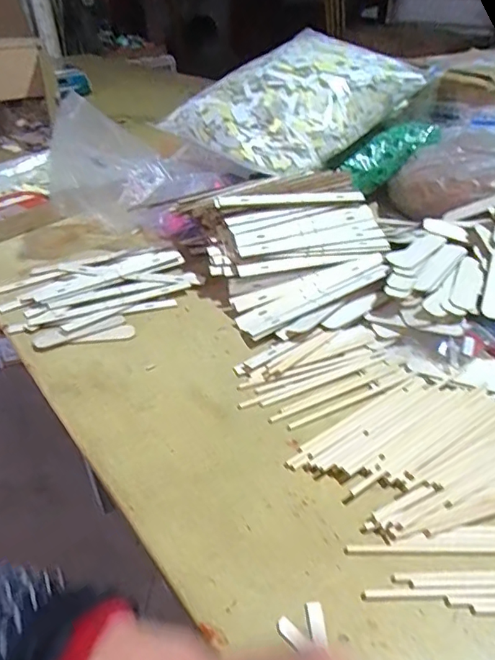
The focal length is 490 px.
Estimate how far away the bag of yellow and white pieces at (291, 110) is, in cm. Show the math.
Endpoints: (158, 127), (425, 78)
Real span ≈ 43.5 cm
Span in pixels = √((425 − 158)² + (127 − 78)²) = 271 px
Distance = focal length × real span / span in pixels = 490 × 43.5 / 271 = 78.7 cm
